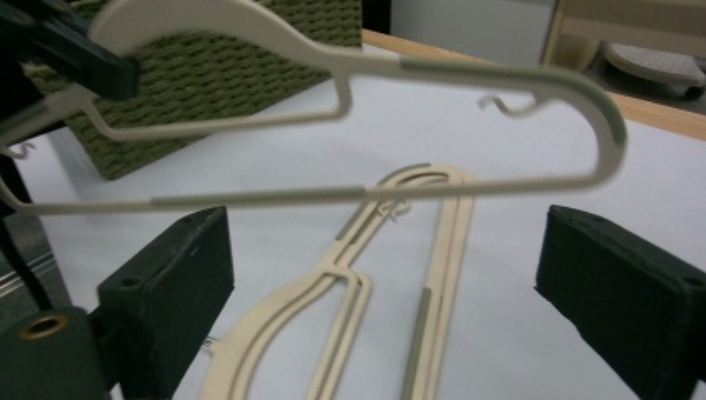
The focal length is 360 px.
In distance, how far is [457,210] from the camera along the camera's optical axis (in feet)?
0.99

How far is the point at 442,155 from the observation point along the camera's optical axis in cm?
36.0

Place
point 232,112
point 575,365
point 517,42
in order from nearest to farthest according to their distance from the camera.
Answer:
1. point 575,365
2. point 232,112
3. point 517,42

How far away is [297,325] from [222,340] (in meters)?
0.05

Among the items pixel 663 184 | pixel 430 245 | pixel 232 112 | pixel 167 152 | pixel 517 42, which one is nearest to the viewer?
pixel 430 245

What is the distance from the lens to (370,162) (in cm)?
36.3

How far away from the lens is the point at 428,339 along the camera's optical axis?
22.2cm

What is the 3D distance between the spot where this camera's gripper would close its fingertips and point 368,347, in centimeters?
14.1

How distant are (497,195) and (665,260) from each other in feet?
0.81

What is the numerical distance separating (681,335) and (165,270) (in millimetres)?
92

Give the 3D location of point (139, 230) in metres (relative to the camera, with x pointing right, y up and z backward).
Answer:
(-0.190, -0.028, -0.322)

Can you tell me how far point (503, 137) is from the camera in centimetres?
37.4

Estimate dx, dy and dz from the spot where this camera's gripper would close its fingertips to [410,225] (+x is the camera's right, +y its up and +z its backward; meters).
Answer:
(0.039, -0.015, -0.184)

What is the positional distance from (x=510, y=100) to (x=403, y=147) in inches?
6.12

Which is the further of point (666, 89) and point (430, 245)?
point (666, 89)

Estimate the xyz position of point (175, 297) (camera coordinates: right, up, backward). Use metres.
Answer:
(-0.034, -0.019, -0.068)

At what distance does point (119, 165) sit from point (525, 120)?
17.18 inches

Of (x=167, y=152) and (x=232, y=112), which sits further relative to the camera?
(x=232, y=112)

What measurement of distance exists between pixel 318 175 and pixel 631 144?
303 mm

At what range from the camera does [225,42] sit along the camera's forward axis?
0.39 metres

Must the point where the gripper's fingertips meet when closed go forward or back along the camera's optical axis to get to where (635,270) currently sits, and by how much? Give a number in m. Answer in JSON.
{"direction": "back", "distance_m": 0.043}

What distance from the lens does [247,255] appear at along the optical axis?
0.29m

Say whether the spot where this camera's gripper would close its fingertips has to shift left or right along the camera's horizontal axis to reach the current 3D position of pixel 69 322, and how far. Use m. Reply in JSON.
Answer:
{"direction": "left", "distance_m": 0.053}

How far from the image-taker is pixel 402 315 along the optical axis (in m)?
0.24

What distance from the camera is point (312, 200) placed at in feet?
1.07

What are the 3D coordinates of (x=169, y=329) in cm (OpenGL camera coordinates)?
(-3.4, -2.4, -6.6)

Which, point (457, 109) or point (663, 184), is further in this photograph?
point (457, 109)
